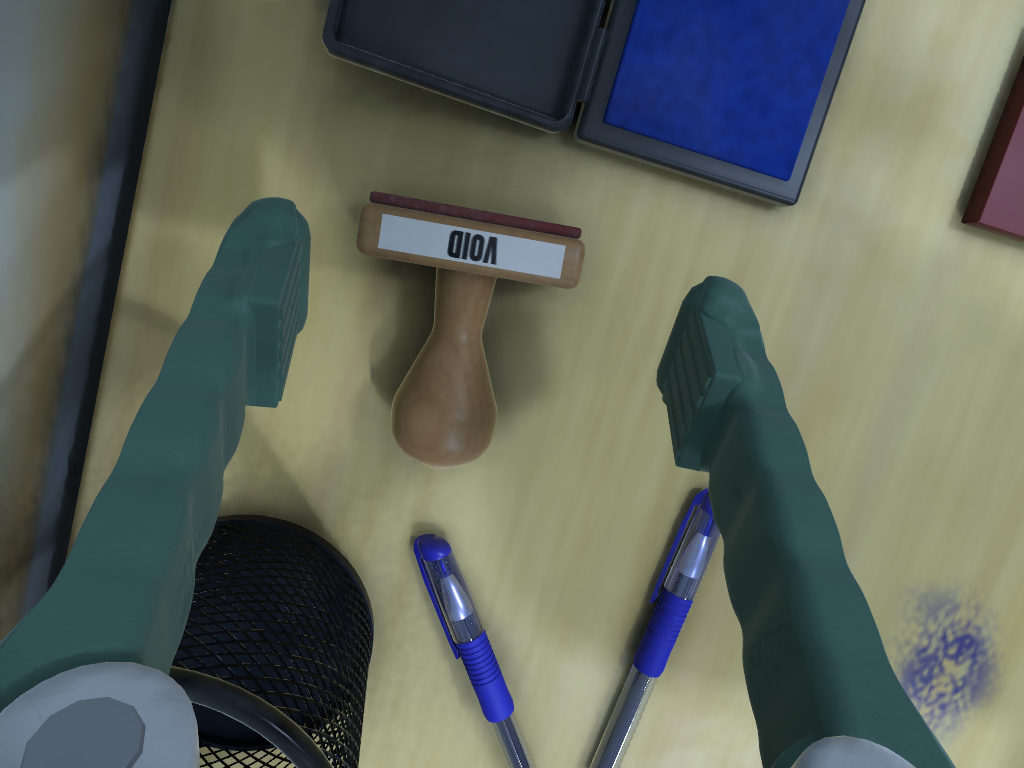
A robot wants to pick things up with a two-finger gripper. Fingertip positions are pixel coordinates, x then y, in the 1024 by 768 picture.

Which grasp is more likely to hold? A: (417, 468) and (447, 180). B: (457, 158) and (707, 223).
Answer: A

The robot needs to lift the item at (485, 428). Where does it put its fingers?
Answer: [[359, 345], [599, 315]]

